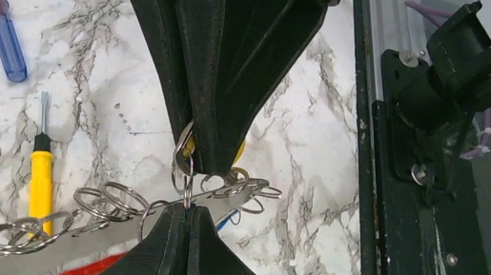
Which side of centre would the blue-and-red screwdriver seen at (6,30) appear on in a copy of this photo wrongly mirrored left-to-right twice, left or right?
left
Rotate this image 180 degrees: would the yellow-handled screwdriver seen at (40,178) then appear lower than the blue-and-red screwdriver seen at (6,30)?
no
